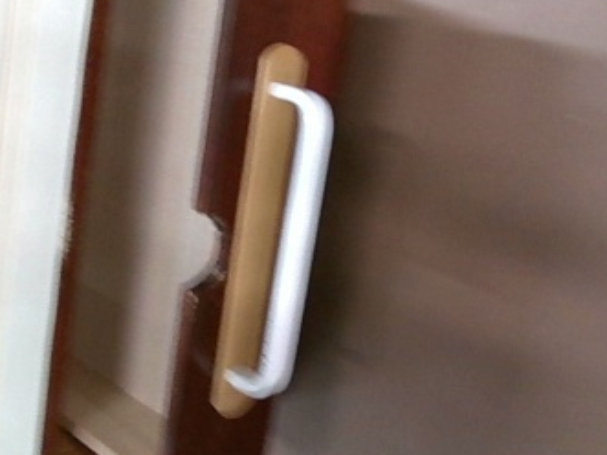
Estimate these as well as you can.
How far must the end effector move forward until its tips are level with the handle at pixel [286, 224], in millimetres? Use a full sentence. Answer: The forward distance from the fingertips along the tool axis to the handle at pixel [286, 224] is 230mm.
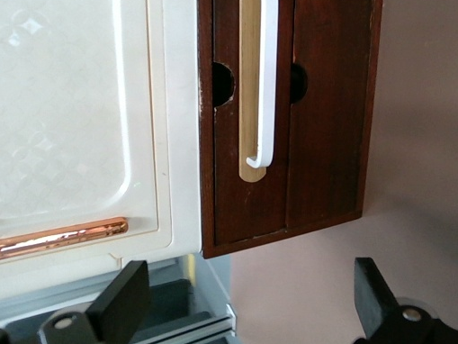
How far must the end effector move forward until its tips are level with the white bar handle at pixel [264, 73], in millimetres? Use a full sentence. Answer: The forward distance from the fingertips along the tool axis to the white bar handle at pixel [264, 73] is 152mm.
